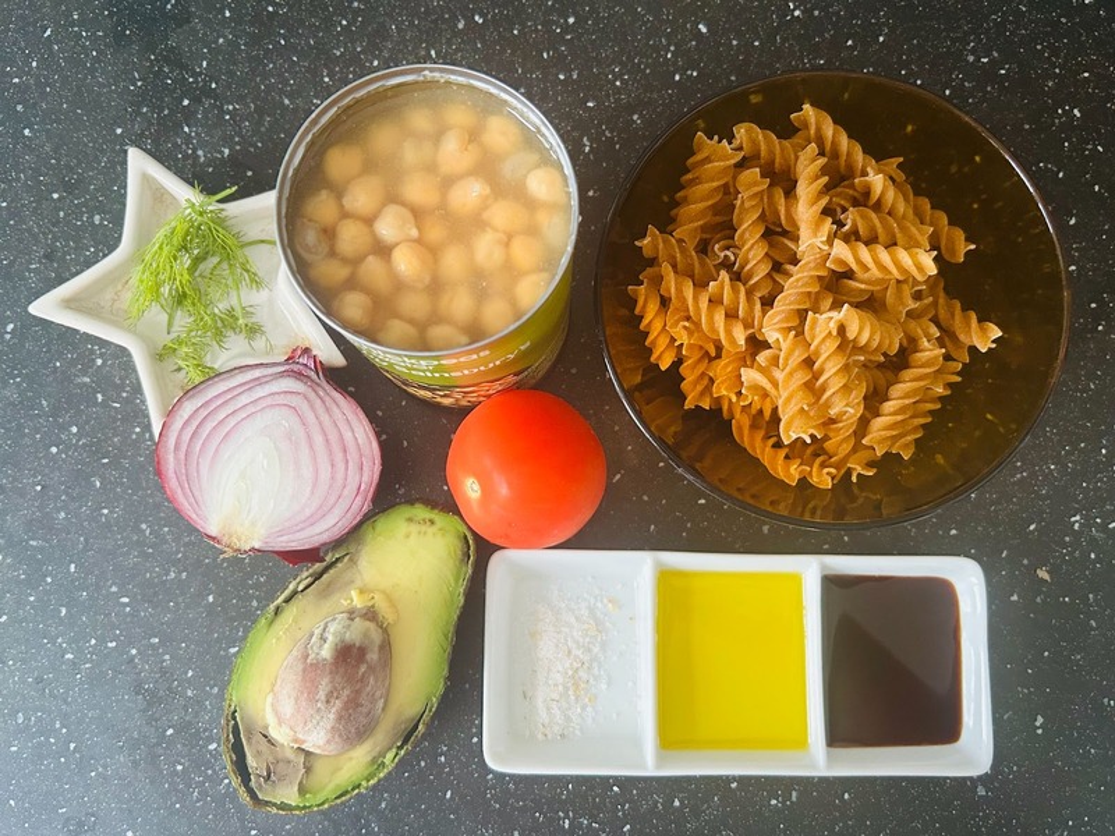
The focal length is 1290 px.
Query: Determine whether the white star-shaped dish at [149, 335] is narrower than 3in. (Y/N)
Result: N
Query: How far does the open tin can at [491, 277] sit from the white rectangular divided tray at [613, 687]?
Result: 6.2in
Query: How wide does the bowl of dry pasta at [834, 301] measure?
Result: 5.7in
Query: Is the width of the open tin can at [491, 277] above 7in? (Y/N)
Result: N
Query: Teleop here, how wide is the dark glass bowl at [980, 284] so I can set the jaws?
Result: 5.7in
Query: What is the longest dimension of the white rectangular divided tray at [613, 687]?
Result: 6.8in
